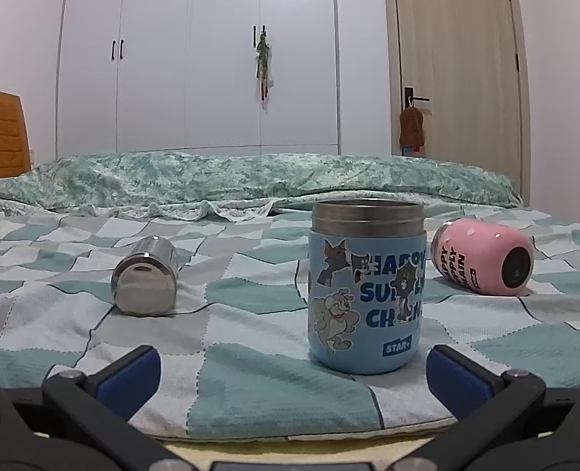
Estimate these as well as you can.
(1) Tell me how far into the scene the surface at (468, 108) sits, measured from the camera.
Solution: It's roughly 2262 millimetres from the lens.
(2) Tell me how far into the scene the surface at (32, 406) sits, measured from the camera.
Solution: It's roughly 79 millimetres from the lens.
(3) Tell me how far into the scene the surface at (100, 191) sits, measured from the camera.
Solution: It's roughly 1171 millimetres from the lens.
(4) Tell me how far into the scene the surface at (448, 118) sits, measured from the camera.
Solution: It's roughly 2273 millimetres from the lens.
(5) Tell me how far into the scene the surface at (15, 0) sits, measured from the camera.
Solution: It's roughly 1632 millimetres from the lens.
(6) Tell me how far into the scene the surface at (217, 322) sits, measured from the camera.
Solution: It's roughly 355 millimetres from the lens.
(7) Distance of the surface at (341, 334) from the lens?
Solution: Close to 265 millimetres.
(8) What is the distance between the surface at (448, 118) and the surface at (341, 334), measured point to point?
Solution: Just about 2324 millimetres.
